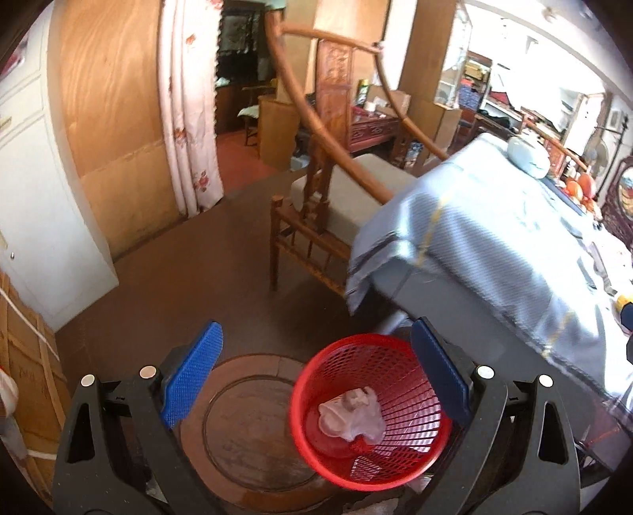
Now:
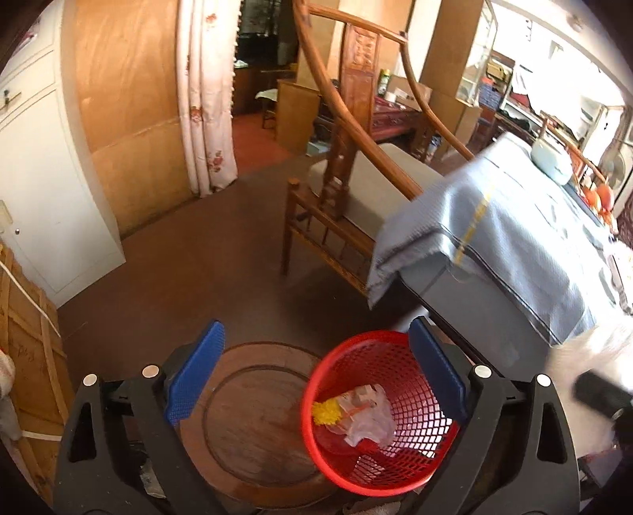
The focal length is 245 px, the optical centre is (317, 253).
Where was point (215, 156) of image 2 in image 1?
[200, 176]
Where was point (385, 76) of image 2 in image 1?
[363, 86]
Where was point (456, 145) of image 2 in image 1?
[433, 150]
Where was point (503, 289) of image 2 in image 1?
[464, 285]
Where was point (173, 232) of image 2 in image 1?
[163, 253]
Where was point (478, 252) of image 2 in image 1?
[437, 253]
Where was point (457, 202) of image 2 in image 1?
[414, 210]
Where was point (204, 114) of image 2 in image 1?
[188, 135]
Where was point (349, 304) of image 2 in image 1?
[339, 314]
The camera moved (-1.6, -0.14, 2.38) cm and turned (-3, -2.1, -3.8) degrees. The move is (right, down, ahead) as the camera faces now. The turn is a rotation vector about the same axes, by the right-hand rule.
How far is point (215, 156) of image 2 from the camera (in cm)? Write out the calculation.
Match in image 1: (200, 176)
Lens distortion: too large to triangulate
Depth by eye: about 129.6 cm
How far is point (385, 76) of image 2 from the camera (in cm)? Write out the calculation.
Match in image 1: (363, 86)
Lens distortion: too large to triangulate
Depth by eye: about 183.2 cm
